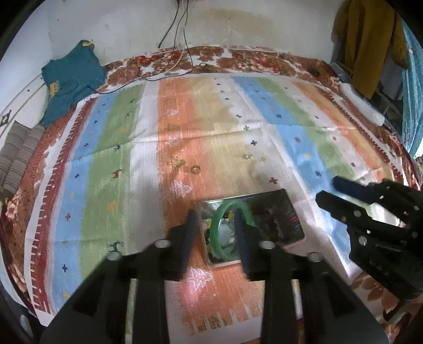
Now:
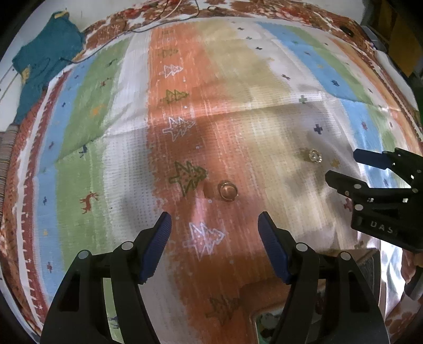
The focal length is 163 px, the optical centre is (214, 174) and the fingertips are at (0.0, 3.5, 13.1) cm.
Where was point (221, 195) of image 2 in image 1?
[192, 171]
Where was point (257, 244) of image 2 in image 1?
[209, 194]
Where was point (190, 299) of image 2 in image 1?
[168, 218]
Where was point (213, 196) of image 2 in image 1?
[188, 171]
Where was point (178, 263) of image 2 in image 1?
[166, 196]
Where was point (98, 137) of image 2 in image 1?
[128, 142]
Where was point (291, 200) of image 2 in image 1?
[229, 175]
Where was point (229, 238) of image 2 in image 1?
[194, 190]
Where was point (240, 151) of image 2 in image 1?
[204, 153]
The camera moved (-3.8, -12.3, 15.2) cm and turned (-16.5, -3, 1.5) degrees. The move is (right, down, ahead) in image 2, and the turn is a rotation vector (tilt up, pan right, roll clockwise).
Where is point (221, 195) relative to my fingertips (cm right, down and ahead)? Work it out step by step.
Match in image 1: (192, 171)
Lens distortion: small
Corrected for the turn = (192, 171) rotated by (16.5, 3, -1.5) degrees = (199, 123)
Parallax in y = 123 - 195 = -72 px
Pixels from centre = 123 - 174 = -51 px
Depth = (focal length · move down - pixels from centre · move ahead) / parallax = (163 · (-12.3) - (-51) · 15.2) / (-72) = (-2004.9 - (-775.2)) / (-72) = -1229.7 / (-72) = 17.1 cm
Right of the camera = (x - centre x) · depth / focal length = (221 - 214) · 17.1 / 163 = 0.7 cm
Down from the camera = (y - centre y) · depth / focal length = (195 - 174) · 17.1 / 163 = 2.2 cm
From the fingertips = (right, down, depth) - fingertips = (0.7, 2.2, 17.1) - (0.0, 3.5, 13.1) = (0.7, -1.3, 4.0) cm
Between the fingers? no
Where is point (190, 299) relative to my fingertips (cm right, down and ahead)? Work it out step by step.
Match in image 1: (168, 218)
Lens distortion: too large to triangulate
Depth ≈ 12.7 cm
Right of the camera ≈ -2.4 cm
Down from the camera ≈ 12.6 cm
From the fingertips = (right, down, depth) - fingertips = (-2.4, 12.6, 12.7) - (0.0, 3.5, 13.1) = (-2.4, 9.1, -0.4) cm
Between the fingers? no
